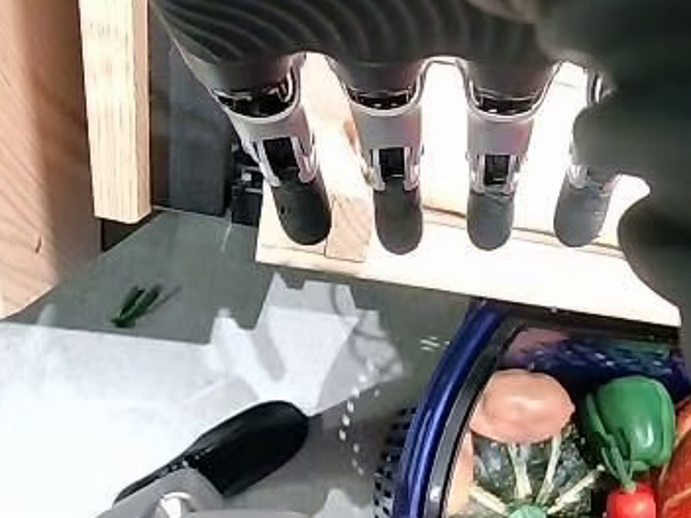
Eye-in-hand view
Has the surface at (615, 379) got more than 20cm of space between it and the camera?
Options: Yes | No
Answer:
Yes
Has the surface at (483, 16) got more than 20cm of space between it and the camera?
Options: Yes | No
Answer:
No
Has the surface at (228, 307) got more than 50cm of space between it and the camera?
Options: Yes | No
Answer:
Yes
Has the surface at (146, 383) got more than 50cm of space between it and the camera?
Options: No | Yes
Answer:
Yes
